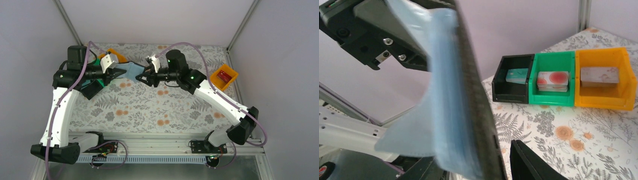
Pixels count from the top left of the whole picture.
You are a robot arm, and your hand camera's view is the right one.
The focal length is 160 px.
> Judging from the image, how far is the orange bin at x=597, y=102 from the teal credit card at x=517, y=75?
The Euclidean distance from the orange bin at x=597, y=102 to the teal credit card at x=517, y=75 measures 27.3 cm.
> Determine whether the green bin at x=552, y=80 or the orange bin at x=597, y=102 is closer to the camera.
Between the green bin at x=552, y=80 and the orange bin at x=597, y=102, the one more in the foreground is the orange bin.
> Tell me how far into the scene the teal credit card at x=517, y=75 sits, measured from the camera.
Judging by eye, the teal credit card at x=517, y=75 is 61.1 cm from the camera.
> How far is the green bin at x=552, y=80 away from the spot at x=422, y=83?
The real-world distance between the green bin at x=552, y=80 and the spot at x=422, y=83 is approximately 49.1 cm.
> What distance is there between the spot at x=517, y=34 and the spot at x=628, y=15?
distance from the spot at x=517, y=34 to the spot at x=628, y=15 is roughly 35.4 cm
